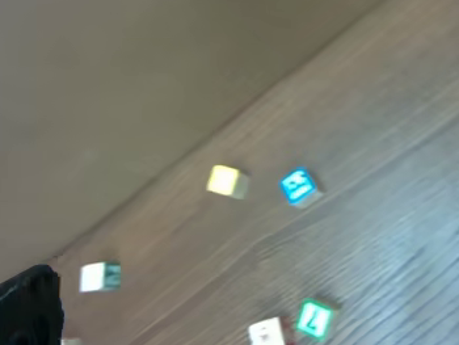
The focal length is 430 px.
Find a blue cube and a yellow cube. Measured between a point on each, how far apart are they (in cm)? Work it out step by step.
Blue cube: at (302, 192), depth: about 45.0 cm
Yellow cube: at (228, 180), depth: about 48.7 cm
Offset across the image: about 8.3 cm
Depth offset = 48.7 - 45.0 = 3.7 cm
Total distance = sqrt(offset across the image^2 + depth offset^2) = sqrt(8.3^2 + 3.7^2) = 9.1 cm
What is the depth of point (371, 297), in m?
0.411
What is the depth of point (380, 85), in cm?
48.0
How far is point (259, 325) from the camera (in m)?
0.417
